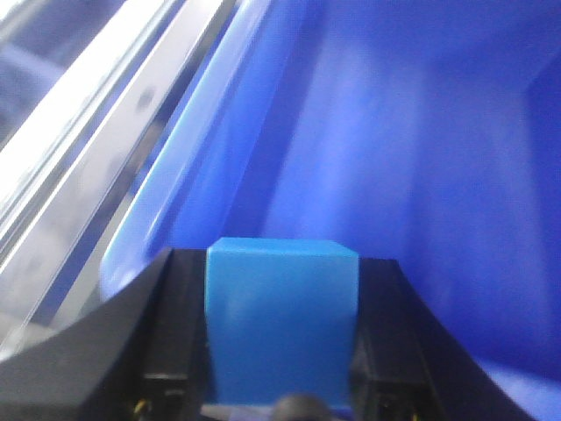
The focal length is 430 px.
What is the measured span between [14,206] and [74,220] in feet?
0.288

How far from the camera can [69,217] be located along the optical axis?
36.5cm

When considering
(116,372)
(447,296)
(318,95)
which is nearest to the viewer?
(116,372)

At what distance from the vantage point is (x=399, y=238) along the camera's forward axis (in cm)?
41.5

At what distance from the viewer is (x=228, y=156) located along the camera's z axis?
31.8 cm

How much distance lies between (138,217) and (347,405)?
0.138 meters

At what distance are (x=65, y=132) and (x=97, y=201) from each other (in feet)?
0.436

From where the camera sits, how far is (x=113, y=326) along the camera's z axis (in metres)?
0.077

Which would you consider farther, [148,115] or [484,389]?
[148,115]

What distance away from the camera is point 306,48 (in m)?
0.556

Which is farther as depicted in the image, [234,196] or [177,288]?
[234,196]

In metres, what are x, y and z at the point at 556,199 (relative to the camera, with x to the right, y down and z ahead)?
(0.288, 0.009, 0.438)

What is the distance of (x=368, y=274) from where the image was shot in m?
0.104

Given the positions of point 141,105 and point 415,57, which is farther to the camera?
point 415,57

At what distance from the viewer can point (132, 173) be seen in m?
0.415

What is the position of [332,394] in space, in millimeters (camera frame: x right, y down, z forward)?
(14, 45, 95)

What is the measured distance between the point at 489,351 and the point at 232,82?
307 millimetres

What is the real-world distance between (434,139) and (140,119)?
326 millimetres

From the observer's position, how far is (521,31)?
0.509m

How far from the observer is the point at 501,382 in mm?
187

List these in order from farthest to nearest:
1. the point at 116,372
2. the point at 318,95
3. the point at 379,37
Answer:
the point at 379,37 → the point at 318,95 → the point at 116,372

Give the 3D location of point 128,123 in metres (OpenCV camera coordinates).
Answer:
(-0.142, -0.067, 0.430)

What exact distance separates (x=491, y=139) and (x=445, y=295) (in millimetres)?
225
